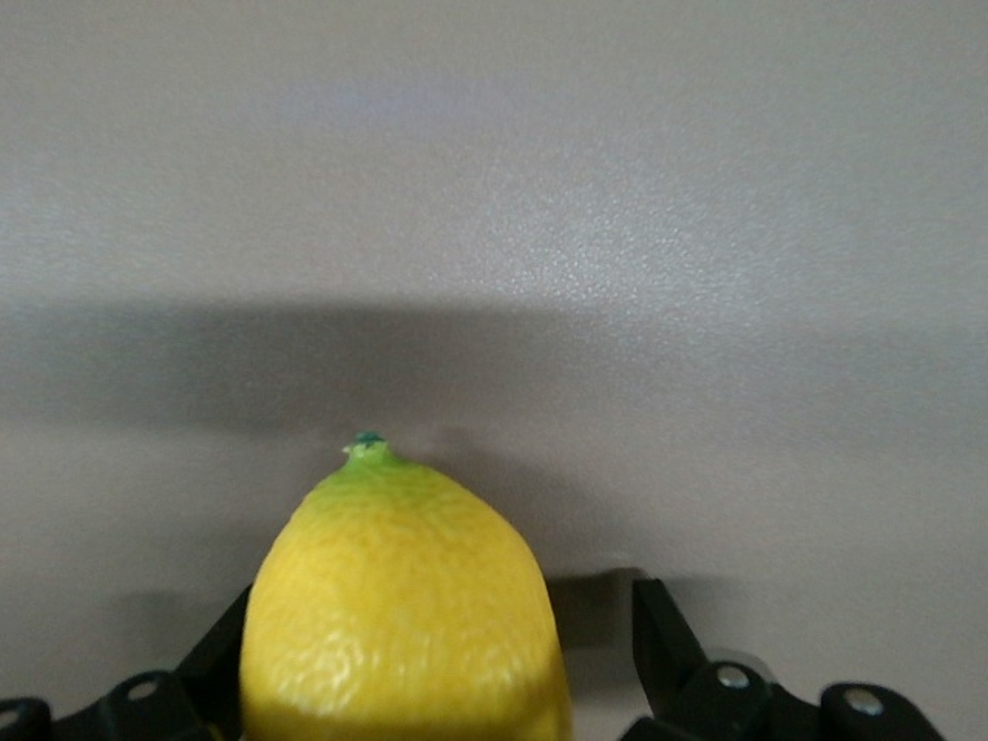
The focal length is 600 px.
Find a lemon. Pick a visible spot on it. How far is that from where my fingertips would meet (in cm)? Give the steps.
Where the fingertips would meet: at (458, 590), depth ≈ 16.4 cm
Lemon: at (399, 624), depth ≈ 9.6 cm
Ahead = object depth − fingertip depth = 9.6 − 16.4 = -6.8 cm
Right of the fingertips ≈ -0.5 cm
Down from the fingertips ≈ -1.9 cm
Straight-line distance = √(ahead² + right² + down²) = √((-6.8)² + (-0.5)² + (-1.9)²) = 7.1 cm
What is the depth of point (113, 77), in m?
0.132
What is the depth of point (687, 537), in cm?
14.7
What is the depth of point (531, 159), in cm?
13.6
